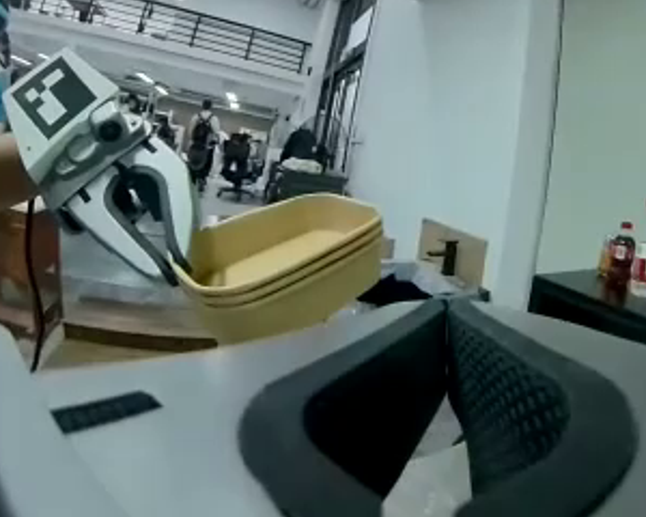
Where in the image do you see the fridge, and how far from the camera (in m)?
(625, 306), 0.442 m

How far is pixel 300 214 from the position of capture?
0.33 meters

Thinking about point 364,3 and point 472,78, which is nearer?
point 472,78

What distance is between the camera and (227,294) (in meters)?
0.21

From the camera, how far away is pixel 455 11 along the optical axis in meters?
1.46

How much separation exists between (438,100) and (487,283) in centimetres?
109.4

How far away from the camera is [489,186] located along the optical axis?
1.26 meters

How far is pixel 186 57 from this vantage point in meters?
6.26

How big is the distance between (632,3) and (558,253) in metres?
1.11

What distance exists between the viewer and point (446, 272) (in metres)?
1.43

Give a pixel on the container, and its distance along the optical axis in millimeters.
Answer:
(278, 250), 322 millimeters

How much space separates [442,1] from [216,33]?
6.51 metres

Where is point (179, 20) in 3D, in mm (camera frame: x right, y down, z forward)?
(-3543, -4703, 6112)

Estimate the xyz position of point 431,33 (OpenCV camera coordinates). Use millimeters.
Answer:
(627, -1458, 1707)

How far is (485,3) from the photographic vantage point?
1.19 meters

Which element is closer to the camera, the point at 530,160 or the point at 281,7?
the point at 530,160

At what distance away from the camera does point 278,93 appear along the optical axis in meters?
6.98

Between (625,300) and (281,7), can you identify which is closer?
(625,300)

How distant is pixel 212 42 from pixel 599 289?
806.2 cm
